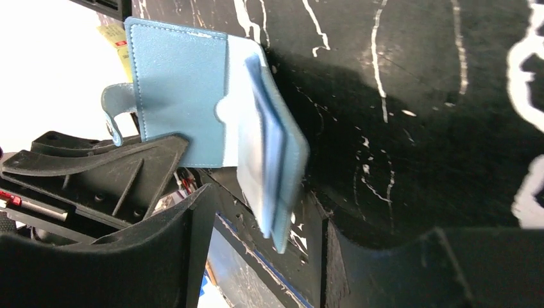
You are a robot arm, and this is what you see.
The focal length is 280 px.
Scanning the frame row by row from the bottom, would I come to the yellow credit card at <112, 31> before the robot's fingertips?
No
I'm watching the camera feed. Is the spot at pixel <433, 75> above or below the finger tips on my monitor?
Above
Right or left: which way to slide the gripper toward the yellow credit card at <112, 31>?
Left
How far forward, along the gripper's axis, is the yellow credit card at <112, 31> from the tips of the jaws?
30.7 centimeters
